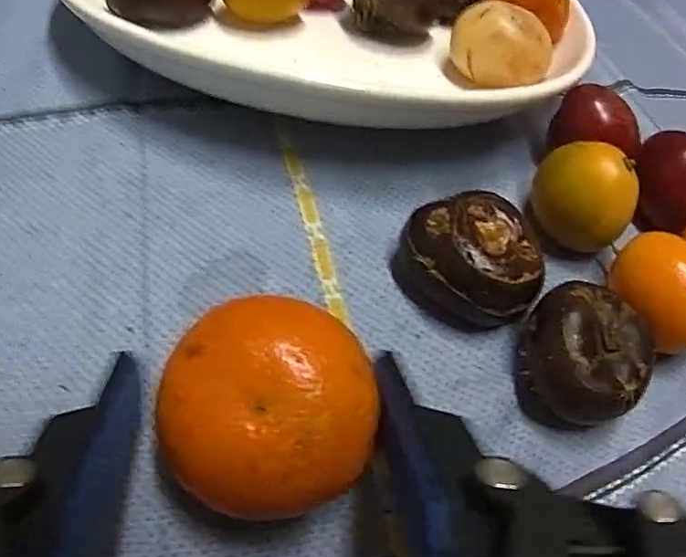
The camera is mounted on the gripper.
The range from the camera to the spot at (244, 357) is ten centimetres.
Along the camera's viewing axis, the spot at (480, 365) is fifteen centimetres out.
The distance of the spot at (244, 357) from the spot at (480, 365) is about eight centimetres.
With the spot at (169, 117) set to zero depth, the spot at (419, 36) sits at five centimetres.
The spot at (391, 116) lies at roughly seventeen centimetres from the camera.
